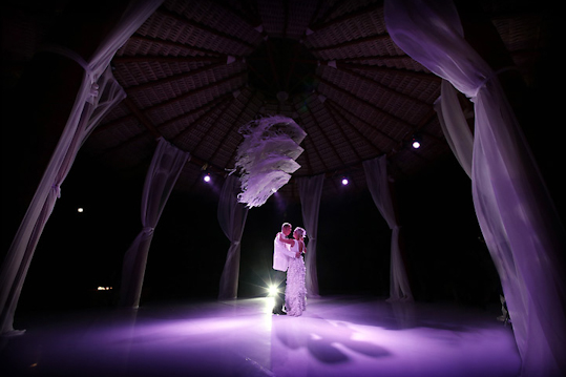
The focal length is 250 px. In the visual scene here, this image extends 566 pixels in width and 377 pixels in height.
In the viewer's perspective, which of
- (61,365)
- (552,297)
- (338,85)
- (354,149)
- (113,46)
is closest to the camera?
(552,297)

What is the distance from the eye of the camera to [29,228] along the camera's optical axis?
1.55 m

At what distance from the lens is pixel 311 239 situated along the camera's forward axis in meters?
6.53

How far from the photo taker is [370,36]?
3688 mm

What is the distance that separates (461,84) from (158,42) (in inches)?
151

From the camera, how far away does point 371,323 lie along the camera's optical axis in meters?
2.87

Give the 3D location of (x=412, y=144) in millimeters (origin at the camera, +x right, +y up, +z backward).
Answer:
(2911, 985, -5682)

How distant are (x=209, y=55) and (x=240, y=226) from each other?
396 cm

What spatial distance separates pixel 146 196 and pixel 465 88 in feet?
17.1

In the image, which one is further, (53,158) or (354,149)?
(354,149)

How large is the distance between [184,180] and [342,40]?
17.6 ft

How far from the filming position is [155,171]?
17.4ft

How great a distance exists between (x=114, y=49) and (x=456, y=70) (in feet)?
8.26

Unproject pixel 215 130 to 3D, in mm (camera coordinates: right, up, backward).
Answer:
(-1499, 1283, -5757)

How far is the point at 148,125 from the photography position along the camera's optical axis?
512cm

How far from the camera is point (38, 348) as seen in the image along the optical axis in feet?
6.48

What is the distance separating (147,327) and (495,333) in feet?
11.8

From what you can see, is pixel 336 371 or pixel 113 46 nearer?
pixel 336 371

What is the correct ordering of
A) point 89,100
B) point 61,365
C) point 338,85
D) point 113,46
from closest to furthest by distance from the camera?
point 61,365
point 113,46
point 89,100
point 338,85

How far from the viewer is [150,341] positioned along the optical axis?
7.15ft

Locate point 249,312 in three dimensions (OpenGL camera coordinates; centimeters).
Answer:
(-54, -201, -408)

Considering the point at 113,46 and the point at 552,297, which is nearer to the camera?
the point at 552,297

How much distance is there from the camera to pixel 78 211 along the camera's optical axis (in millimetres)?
5817
